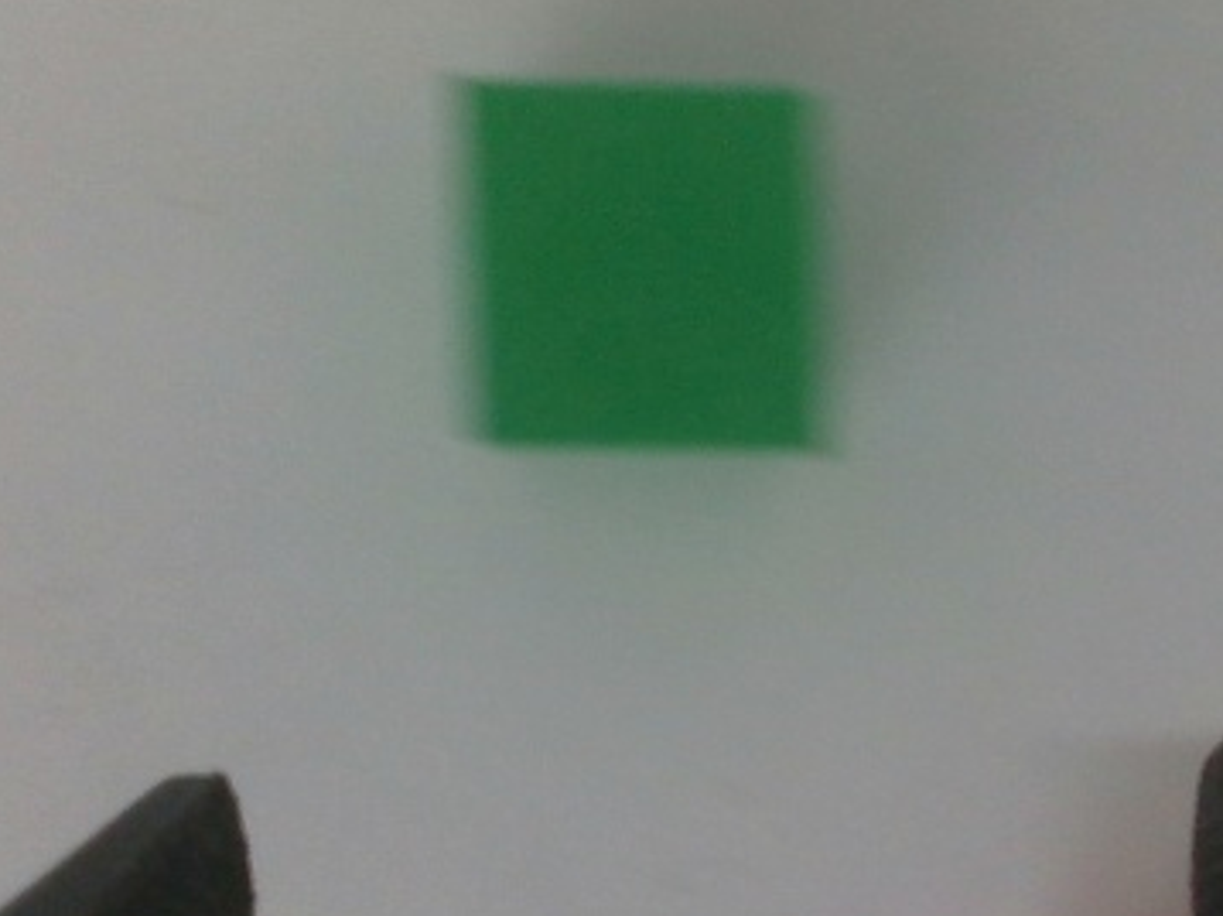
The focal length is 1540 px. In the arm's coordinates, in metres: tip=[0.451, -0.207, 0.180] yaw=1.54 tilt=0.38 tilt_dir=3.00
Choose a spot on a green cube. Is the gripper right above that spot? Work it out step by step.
Green cube: pixel (637, 264)
Going straight down, the gripper lands at: (688, 646)
Offset right in the picture ~ -0.007 m
Offset up in the picture ~ 0.059 m
Picture right, in the arm's axes = (cos(yaw), sin(yaw)) = (cos(1.54), sin(1.54)) = (0.031, 1.000)
Picture up, in the arm's axes = (-sin(yaw), cos(yaw)) = (-1.000, 0.031)
Move = offset right * picture right + offset up * picture up = -0.007 * (0.031, 1.000) + 0.059 * (-1.000, 0.031) = (-0.059, -0.005) m
Goal = tip + move = (0.451, -0.207) + (-0.059, -0.005) = (0.392, -0.212) m
Length of the move = sqrt((-0.059)**2 + (-0.005)**2) = 0.059 m
Lined up (within 0.02 m)? 0.059 >= 0.02, so no
